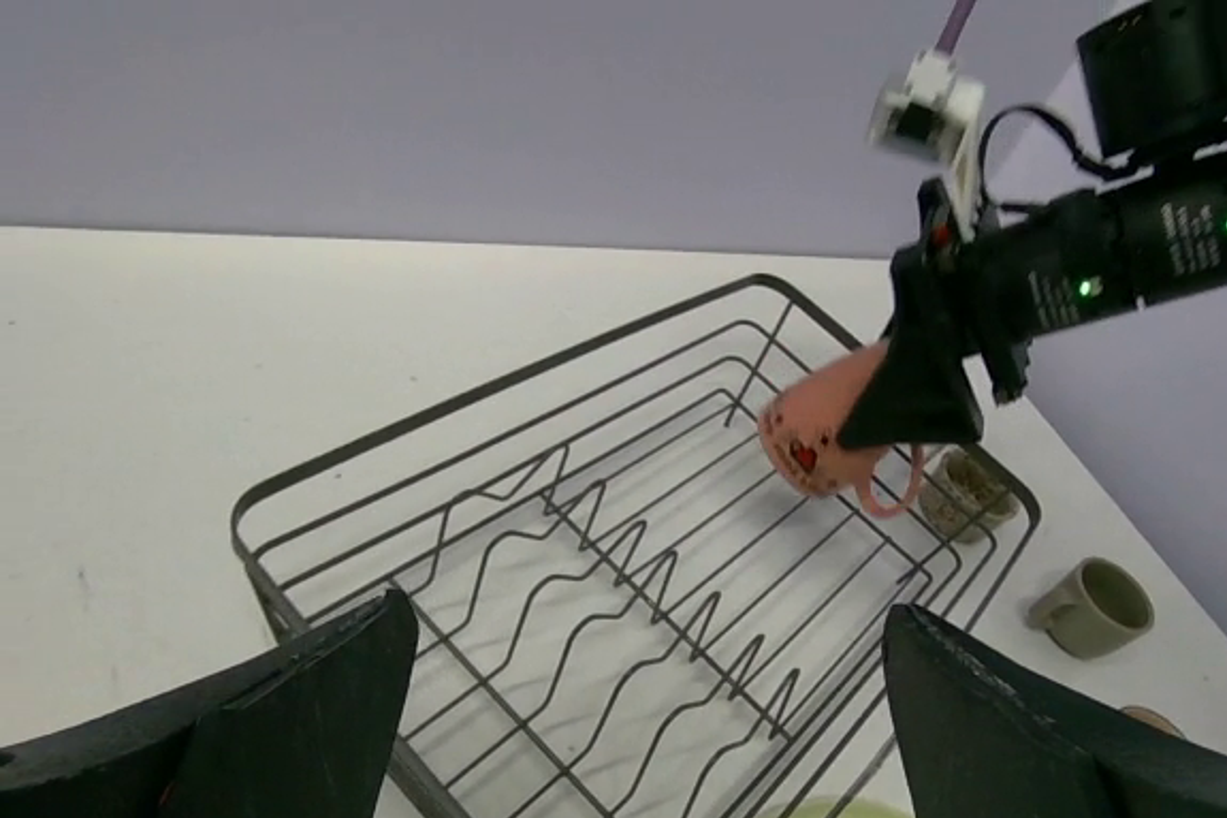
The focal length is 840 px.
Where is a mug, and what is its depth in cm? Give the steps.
Location: (1097, 609)
Edge pixels: (1058, 645), (1134, 579)
Size in the image = sqrt((1134 - 1058)**2 + (645 - 579)**2) = 101 px
Physical size ~ 7.7 cm
Distance = focal length * physical size / size in the image = 840 * 7.7 / 101 = 64.0 cm
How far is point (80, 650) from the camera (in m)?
0.372
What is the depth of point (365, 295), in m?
0.579
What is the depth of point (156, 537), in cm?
41.7
